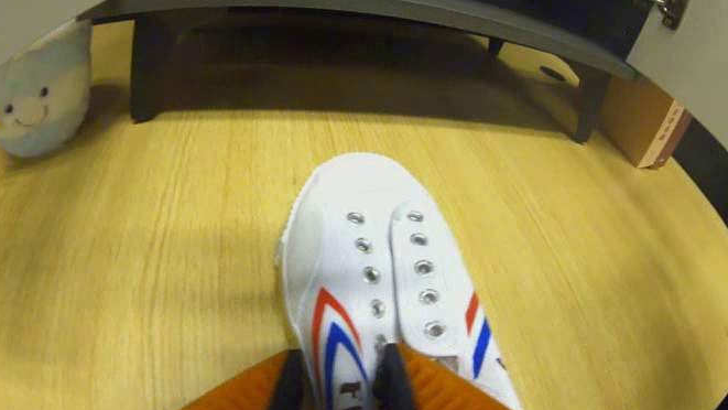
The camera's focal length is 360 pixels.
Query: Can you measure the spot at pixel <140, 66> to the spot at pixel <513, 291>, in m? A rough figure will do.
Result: 0.34 meters.
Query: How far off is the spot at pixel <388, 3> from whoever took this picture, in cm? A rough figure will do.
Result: 21 centimeters.
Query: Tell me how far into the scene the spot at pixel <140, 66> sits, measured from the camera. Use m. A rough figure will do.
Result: 0.22 meters.
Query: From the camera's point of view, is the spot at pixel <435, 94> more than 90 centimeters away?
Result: Nope.
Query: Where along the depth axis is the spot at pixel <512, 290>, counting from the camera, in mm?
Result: 220 millimeters.
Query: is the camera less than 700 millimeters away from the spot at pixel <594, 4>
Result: Yep.
